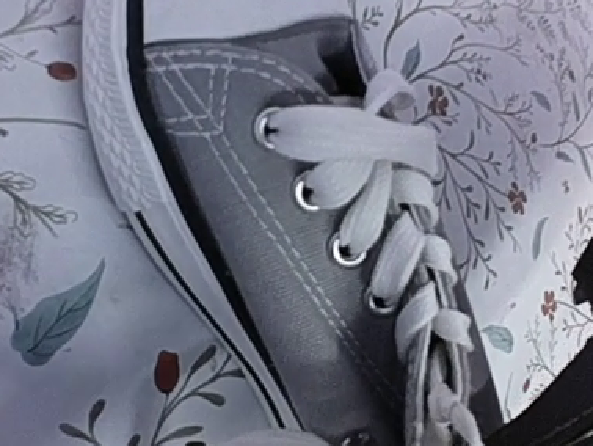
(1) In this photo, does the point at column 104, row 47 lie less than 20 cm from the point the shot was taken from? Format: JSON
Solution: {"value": true}
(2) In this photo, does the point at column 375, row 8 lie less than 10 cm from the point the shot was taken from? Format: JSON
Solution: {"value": false}
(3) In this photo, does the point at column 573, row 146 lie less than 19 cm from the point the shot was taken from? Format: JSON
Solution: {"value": false}
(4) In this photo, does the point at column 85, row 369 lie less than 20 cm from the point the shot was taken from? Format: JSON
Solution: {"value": true}
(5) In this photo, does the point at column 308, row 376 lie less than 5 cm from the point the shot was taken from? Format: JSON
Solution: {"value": false}
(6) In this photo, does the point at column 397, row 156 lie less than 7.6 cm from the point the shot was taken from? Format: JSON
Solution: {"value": false}
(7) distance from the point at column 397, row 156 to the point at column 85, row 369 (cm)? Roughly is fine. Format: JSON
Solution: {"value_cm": 9}
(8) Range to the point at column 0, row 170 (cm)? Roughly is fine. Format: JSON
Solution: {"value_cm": 12}
